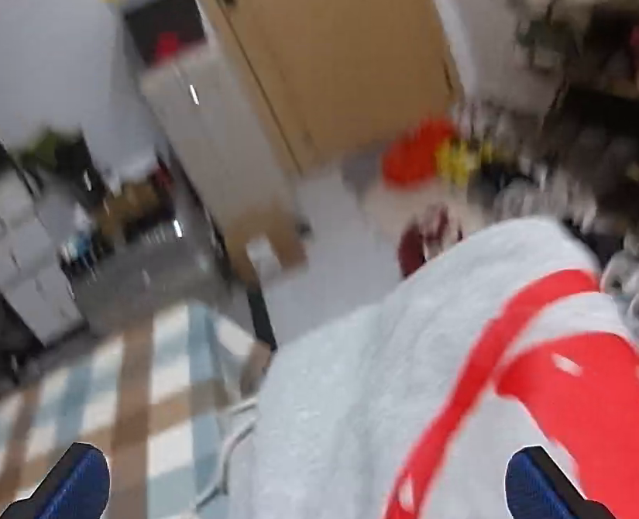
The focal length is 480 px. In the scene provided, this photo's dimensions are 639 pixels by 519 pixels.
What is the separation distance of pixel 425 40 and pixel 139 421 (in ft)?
5.95

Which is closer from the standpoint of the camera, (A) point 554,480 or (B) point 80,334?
(A) point 554,480

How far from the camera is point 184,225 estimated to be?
130.5cm

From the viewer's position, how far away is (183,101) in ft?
4.27

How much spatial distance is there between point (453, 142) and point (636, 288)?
841mm

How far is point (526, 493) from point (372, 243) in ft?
4.26

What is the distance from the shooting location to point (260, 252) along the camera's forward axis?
4.514 ft

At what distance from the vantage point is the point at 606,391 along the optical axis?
15.4 cm

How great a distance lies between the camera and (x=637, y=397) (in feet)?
0.49

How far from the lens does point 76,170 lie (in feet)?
4.96

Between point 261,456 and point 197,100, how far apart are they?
1.24 meters

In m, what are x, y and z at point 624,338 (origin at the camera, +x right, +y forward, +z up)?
(0.136, 0.180, -0.032)

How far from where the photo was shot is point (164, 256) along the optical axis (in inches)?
50.54

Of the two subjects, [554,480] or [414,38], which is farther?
[414,38]

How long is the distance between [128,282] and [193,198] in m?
0.37

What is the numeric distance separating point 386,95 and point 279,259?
36.32 inches

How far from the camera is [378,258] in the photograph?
1319 millimetres

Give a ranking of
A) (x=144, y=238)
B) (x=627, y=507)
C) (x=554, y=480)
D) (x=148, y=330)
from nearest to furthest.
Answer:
(x=554, y=480) < (x=627, y=507) < (x=148, y=330) < (x=144, y=238)

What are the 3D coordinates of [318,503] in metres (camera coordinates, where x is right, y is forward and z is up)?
(0.000, 0.207, -0.115)

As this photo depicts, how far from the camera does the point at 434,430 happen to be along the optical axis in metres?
0.18

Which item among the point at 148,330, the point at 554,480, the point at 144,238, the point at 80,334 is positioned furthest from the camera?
the point at 80,334

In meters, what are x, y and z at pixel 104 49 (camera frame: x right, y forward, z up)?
(-0.798, 1.549, 0.812)

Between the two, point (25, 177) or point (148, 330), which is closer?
point (148, 330)
